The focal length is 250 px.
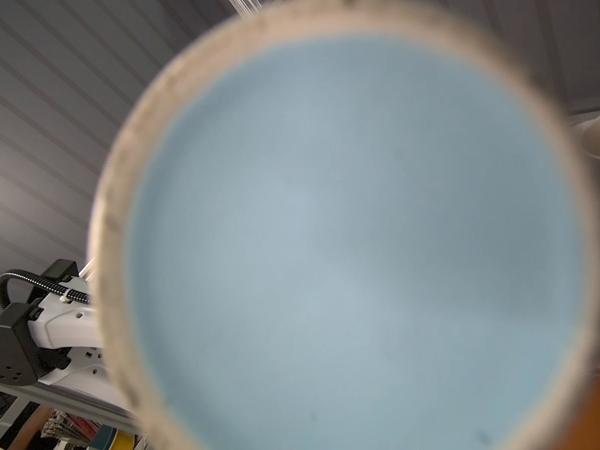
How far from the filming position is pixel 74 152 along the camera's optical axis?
22.16 inches

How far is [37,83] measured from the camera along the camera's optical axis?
0.515m

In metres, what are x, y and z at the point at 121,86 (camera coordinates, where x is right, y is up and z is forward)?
(-0.428, 0.311, 0.584)

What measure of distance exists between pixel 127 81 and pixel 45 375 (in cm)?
58.2

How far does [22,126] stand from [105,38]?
0.254 meters

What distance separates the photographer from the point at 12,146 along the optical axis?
1.681 feet

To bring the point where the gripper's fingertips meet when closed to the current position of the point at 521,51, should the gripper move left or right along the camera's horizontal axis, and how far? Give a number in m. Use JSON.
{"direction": "right", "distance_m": 0.364}

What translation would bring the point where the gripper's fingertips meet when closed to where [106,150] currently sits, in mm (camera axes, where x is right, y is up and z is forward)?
(-463, 216, 495)

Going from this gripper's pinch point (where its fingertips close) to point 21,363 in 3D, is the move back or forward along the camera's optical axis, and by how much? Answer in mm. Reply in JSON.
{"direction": "forward", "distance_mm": 178}

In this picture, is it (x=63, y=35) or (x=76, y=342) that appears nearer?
(x=76, y=342)

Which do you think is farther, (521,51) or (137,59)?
(137,59)

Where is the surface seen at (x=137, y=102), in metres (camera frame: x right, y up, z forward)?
(-0.403, 0.284, 0.606)

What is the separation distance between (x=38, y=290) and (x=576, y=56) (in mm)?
787

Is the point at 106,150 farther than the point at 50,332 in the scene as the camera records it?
Yes

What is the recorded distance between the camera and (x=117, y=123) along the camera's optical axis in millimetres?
592

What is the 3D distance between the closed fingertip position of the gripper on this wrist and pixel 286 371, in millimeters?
26

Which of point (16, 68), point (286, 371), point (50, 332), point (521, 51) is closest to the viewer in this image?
point (286, 371)

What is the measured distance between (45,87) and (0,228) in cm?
30.3

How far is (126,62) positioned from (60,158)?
0.261 m

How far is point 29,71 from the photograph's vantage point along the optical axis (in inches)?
19.90

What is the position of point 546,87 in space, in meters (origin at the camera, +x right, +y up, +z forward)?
(0.419, 0.220, 0.437)

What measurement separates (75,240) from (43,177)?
0.147m

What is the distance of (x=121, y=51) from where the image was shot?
0.574 m

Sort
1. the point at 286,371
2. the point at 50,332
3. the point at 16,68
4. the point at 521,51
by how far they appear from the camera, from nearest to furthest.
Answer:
the point at 286,371 → the point at 50,332 → the point at 521,51 → the point at 16,68

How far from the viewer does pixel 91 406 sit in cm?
60.9

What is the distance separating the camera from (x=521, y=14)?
38.3 cm

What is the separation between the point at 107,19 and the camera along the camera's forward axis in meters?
0.552
